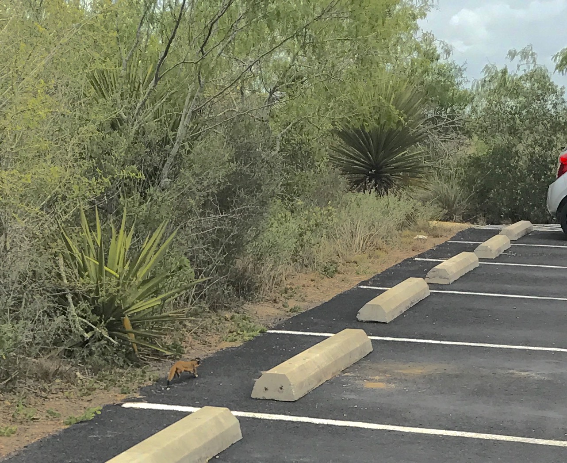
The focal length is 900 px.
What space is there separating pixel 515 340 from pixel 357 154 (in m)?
11.1

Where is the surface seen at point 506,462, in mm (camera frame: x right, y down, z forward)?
(1280, 1330, 5195)

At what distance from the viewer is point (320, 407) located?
20.5 ft

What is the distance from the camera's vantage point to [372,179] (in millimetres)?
19516

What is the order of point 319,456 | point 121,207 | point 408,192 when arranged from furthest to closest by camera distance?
point 408,192
point 121,207
point 319,456

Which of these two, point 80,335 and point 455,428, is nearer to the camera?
point 455,428

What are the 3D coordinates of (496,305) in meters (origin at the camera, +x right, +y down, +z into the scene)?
(2.49, 0.86, 10.56)

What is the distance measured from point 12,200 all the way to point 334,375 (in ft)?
9.17

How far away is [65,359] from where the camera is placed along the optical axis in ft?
22.8

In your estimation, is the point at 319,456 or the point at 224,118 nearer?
the point at 319,456

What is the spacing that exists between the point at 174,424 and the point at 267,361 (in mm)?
2290

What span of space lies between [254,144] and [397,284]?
8.63ft

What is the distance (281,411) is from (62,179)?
243cm

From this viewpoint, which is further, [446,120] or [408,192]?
[446,120]

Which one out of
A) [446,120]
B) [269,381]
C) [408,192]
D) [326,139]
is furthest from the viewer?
[446,120]

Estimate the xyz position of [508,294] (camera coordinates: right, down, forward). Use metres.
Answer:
(2.82, 0.79, 11.31)

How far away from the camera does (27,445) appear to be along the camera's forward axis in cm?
543

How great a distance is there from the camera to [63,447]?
536 cm

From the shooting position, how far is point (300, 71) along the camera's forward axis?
10922 mm

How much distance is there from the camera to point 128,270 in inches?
294

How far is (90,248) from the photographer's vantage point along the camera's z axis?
7.34m

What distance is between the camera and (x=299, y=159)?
43.4ft

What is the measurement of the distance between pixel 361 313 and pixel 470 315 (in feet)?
4.31
